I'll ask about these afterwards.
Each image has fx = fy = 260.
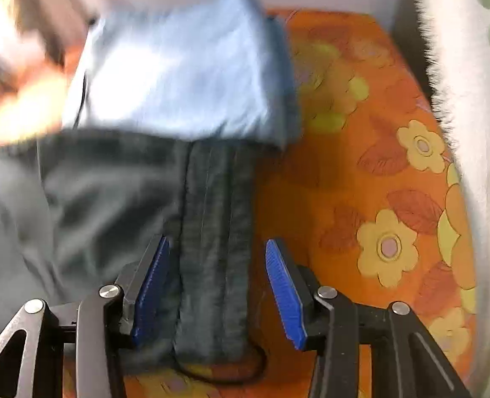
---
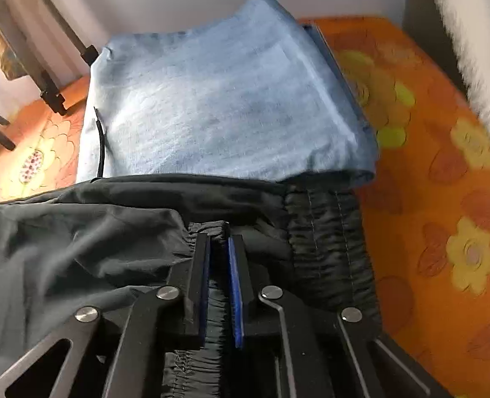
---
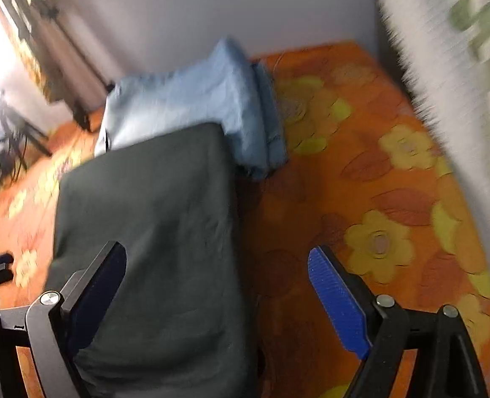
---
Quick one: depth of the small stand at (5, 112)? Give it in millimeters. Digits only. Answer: 352
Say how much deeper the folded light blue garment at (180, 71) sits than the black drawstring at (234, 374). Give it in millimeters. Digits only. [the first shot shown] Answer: 66
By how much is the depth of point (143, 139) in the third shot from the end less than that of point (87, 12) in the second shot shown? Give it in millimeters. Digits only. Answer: 55
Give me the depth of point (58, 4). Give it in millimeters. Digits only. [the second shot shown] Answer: 206
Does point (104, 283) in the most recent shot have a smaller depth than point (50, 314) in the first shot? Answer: no
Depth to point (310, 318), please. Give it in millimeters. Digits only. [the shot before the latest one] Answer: 75
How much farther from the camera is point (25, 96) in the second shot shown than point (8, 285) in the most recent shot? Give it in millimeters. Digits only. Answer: 41
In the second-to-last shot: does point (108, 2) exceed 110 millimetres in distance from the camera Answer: yes
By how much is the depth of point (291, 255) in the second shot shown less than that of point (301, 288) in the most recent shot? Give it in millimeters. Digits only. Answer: 75
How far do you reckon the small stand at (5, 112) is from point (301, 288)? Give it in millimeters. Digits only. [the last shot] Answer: 619
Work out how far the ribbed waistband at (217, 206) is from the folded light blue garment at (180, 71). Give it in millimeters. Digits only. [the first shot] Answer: 157
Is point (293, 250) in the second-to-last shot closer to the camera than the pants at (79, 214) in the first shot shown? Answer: yes
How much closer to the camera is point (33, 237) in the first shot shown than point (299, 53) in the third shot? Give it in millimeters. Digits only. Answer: 223
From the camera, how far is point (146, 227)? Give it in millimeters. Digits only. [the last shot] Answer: 208
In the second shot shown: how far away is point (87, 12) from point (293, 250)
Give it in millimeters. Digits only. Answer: 375
